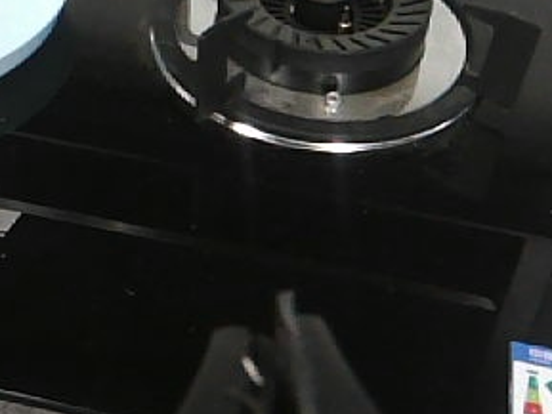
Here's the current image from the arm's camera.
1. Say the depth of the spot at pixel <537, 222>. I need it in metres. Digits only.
0.418
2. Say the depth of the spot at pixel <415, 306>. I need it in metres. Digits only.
0.379
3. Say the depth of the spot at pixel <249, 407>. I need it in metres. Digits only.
0.093
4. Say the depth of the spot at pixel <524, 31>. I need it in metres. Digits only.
0.425
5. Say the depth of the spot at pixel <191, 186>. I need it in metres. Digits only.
0.414
